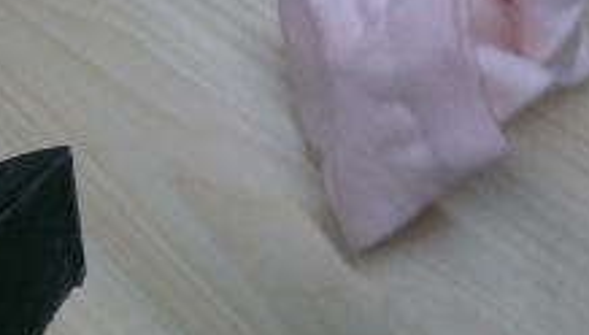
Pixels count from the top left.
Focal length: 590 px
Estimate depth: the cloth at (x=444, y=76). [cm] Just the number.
15.1

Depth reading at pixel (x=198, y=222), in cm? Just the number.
18.9

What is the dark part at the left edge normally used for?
It looks like part of a gripper, which is used for grasping and picking things up.

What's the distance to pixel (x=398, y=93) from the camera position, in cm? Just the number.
15.6

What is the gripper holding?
Nothing visible

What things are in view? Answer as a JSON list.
["pink fabric item with a ribbed band", "black gripper finger", "light wood-grain surface"]

